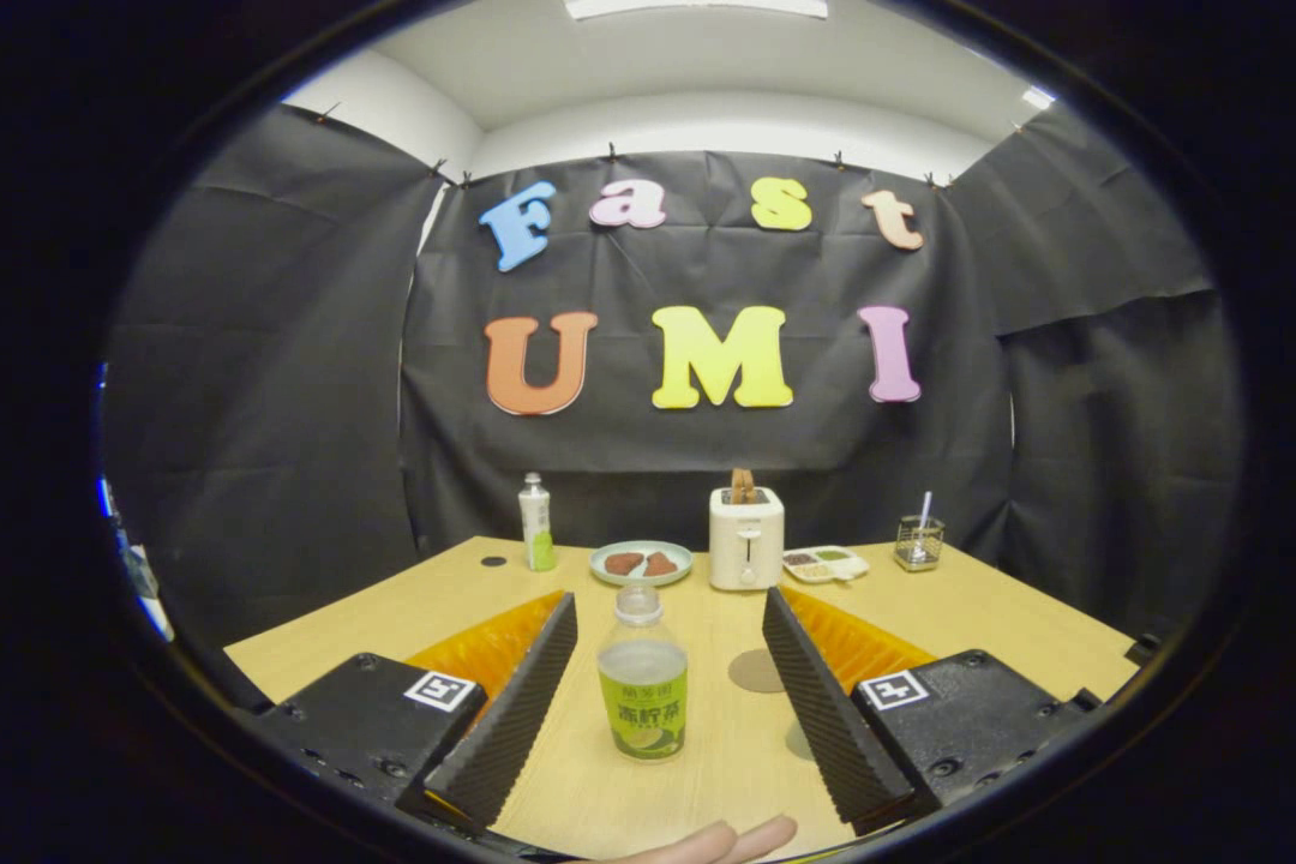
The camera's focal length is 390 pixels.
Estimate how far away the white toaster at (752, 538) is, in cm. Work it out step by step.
Actual size ≈ 11.4 cm
Endpoints: (709, 538), (783, 538)
Size in pixels = 783 - 709 = 74 px
Depth = focal length · actual size / size in pixels = 390 · 11.4 / 74 = 60.1 cm
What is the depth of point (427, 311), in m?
0.799
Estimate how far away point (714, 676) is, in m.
0.327
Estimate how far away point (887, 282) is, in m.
0.876
